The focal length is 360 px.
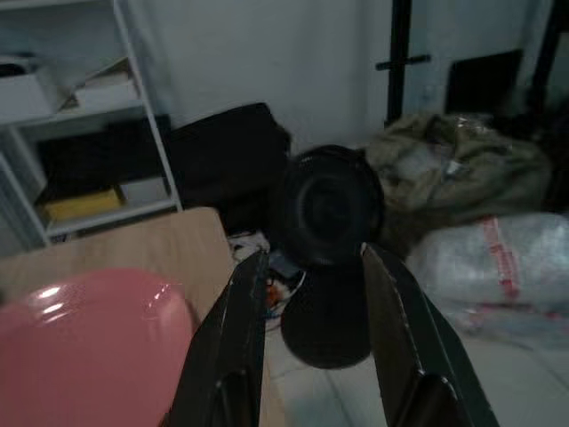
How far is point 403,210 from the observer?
1059 mm

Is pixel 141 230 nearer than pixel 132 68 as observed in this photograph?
Yes

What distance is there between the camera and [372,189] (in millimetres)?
884

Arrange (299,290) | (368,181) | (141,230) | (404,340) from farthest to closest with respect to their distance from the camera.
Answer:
(299,290) > (368,181) > (141,230) > (404,340)

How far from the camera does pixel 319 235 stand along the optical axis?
91.1 centimetres

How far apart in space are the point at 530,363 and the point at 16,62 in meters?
1.731

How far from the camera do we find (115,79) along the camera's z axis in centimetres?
126.3

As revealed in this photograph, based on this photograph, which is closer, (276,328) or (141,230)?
(141,230)

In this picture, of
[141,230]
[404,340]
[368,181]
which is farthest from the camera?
[368,181]

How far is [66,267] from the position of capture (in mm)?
419

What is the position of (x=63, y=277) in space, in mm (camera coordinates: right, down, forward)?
(-247, 71, 397)

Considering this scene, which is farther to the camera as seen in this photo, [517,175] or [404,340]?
[517,175]

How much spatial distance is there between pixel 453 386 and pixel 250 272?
5.1cm

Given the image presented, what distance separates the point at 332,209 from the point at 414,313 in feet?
2.753

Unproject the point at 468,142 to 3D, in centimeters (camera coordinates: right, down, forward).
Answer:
(54.8, -21.5, 110.8)

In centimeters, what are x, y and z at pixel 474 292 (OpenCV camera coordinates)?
(46.5, 19.8, 90.8)

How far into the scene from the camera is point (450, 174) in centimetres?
101.5

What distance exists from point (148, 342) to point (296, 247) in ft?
1.987

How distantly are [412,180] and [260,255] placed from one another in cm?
106.4

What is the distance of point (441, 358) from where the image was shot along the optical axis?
6.6 cm

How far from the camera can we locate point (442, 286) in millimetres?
1002

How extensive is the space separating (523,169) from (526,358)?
515 mm

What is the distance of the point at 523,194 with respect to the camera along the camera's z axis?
1.025 meters
